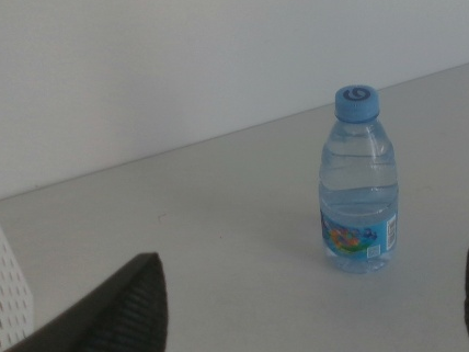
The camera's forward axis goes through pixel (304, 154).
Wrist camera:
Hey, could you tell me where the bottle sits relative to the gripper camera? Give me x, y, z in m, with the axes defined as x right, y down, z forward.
(0.042, 0.010, 0.379)
